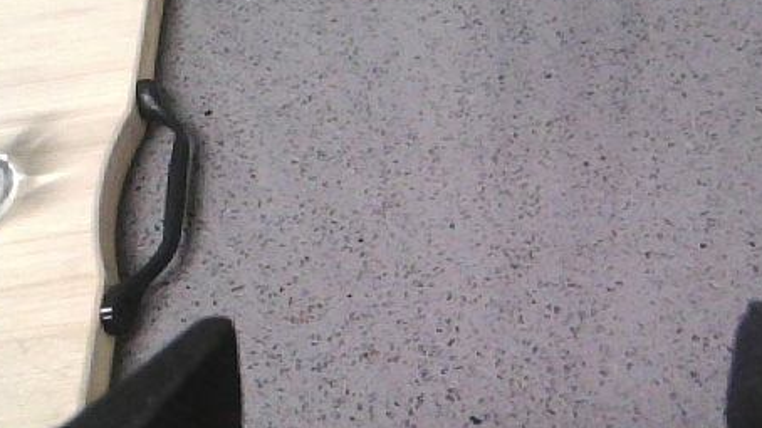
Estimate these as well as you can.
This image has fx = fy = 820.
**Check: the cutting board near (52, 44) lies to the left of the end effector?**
yes

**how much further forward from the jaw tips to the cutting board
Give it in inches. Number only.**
10.1

